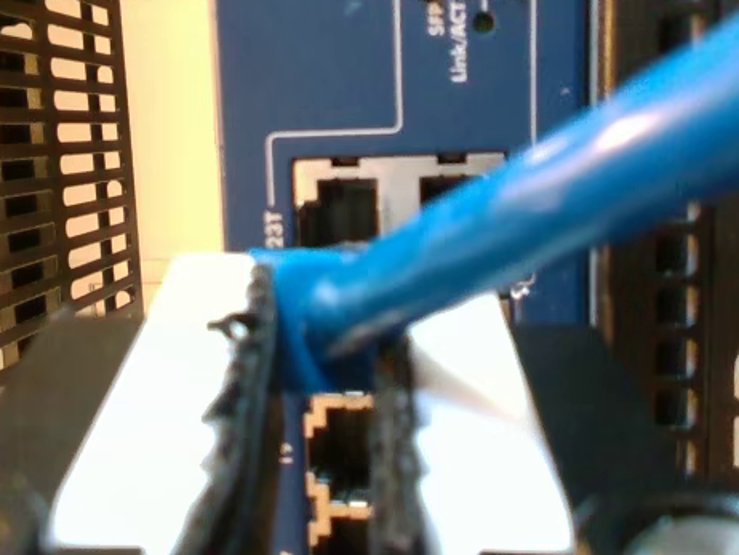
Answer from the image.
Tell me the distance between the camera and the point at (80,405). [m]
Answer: ~0.080 m.
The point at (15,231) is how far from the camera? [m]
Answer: ~0.389 m.
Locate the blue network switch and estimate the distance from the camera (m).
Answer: (359,79), 0.119 m
